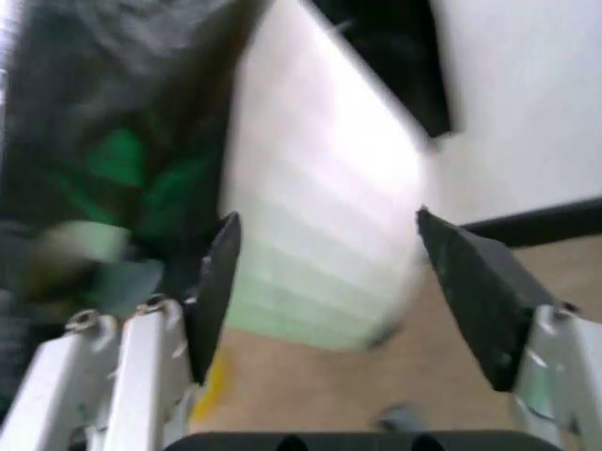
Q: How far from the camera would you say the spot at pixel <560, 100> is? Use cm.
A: 39.5 centimeters
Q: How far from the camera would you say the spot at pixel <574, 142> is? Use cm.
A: 41.2 centimeters
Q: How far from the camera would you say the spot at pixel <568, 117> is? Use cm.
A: 40.1 centimeters
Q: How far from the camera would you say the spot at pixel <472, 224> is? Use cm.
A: 51.7 centimeters
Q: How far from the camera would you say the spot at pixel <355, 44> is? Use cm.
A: 40.0 centimeters
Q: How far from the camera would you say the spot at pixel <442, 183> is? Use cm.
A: 50.4 centimeters
